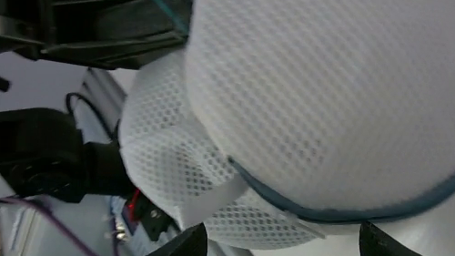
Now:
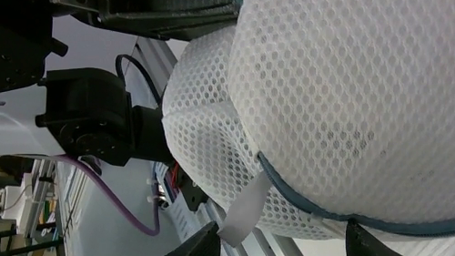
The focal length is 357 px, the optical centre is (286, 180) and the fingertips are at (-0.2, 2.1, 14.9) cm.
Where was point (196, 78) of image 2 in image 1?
[152, 105]
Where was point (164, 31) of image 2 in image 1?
[111, 60]
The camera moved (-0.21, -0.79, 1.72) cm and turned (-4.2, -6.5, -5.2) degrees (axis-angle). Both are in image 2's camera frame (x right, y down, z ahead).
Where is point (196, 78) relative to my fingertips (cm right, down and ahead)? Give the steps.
Same point in image 1: (152, 105)
Lens distortion: small
Corrected for the turn = (152, 105) rotated by (4.2, 6.5, 5.2) degrees = (203, 70)
Shift in y = 70 − 78 = -8 px, too small to triangulate
Depth ≈ 17.0 cm
Right of the camera = (x − centre x) × depth ÷ focal length = (196 − 286) × 17.0 ÷ 357 = -4.3 cm
Down from the camera = (y − centre y) × depth ÷ focal length = (78 − 180) × 17.0 ÷ 357 = -4.9 cm
From the fingertips = (right, down, depth) − fingertips = (-4.3, -4.9, 17.0) − (-0.2, 2.1, 14.9) = (-4.1, -7.0, 2.1) cm
Would closing now pinch that exact spot? no
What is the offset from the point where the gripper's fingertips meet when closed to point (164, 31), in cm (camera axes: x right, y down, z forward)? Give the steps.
Same point in image 1: (111, 60)
Lens distortion: small
Corrected for the turn = (111, 60) rotated by (4.2, 6.5, 5.2) degrees = (167, 23)
Shift in y = 23 − 31 = -8 px, too small to triangulate
Depth ≈ 18.5 cm
Right of the camera = (x − centre x) × depth ÷ focal length = (164 − 286) × 18.5 ÷ 357 = -6.3 cm
Down from the camera = (y − centre y) × depth ÷ focal length = (31 − 180) × 18.5 ÷ 357 = -7.7 cm
From the fingertips = (right, down, depth) − fingertips = (-6.3, -7.7, 18.5) − (-0.2, 2.1, 14.9) = (-6.1, -9.8, 3.6) cm
Would closing now pinch that exact spot? no
